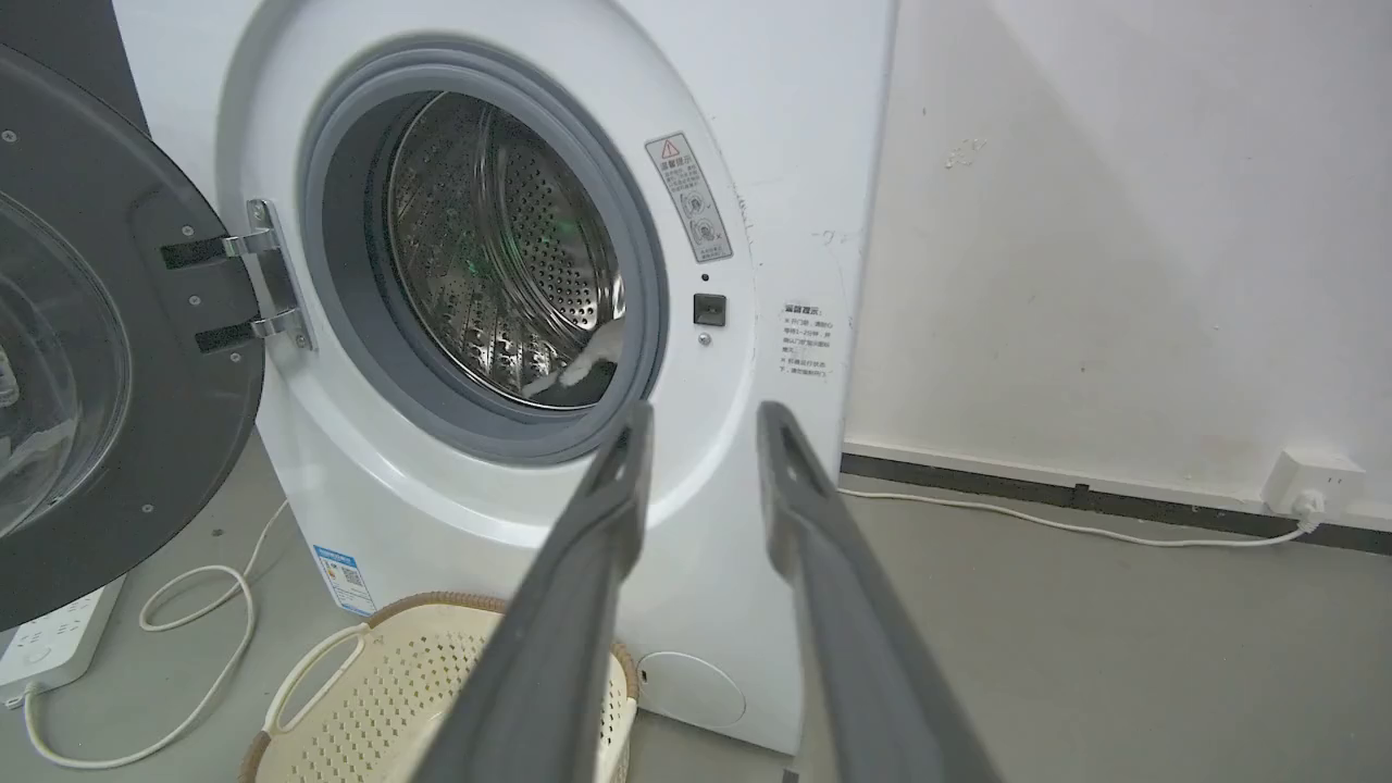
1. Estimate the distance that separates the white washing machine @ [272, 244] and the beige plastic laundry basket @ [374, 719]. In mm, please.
479
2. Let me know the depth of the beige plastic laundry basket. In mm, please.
537
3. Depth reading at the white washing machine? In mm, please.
466
